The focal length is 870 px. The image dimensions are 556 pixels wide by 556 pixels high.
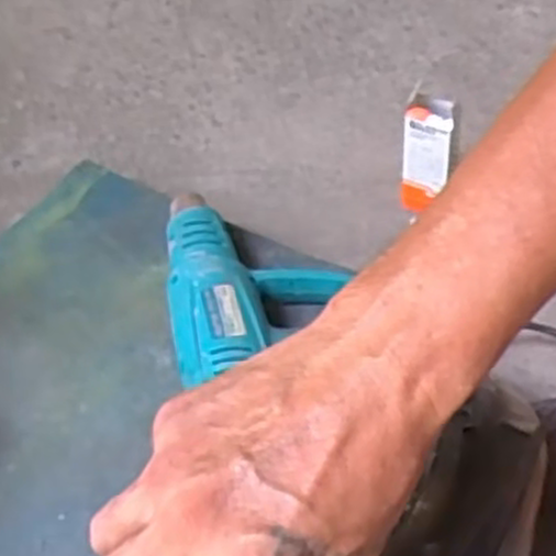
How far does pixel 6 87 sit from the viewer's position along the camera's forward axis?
105.7 cm

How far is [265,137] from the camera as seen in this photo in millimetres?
975

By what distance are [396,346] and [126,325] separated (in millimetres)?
496

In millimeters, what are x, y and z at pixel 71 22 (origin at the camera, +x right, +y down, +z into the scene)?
(-268, -332, 1112)

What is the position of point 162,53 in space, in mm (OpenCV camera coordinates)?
(-145, -280, 1071)

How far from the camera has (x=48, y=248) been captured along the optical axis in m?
0.82

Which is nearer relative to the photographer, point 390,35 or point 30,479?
point 30,479

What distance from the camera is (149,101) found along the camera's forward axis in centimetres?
101.5

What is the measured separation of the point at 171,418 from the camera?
31.1 centimetres

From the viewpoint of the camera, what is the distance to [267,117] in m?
0.99

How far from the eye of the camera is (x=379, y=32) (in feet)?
3.44

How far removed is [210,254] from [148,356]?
10.3 centimetres

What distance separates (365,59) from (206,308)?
18.39 inches

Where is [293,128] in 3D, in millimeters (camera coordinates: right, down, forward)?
(18, -170, 979)

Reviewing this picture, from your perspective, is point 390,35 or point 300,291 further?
point 390,35

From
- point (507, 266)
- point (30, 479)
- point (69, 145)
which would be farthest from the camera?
point (69, 145)

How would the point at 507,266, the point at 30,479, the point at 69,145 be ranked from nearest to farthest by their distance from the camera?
the point at 507,266 < the point at 30,479 < the point at 69,145

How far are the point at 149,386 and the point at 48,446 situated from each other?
9.2 cm

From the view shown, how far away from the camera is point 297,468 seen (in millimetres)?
289

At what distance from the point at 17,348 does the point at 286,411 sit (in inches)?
20.25

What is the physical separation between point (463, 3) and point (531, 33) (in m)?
0.10

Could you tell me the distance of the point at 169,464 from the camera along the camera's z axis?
0.980 feet

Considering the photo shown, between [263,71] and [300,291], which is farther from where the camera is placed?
[263,71]
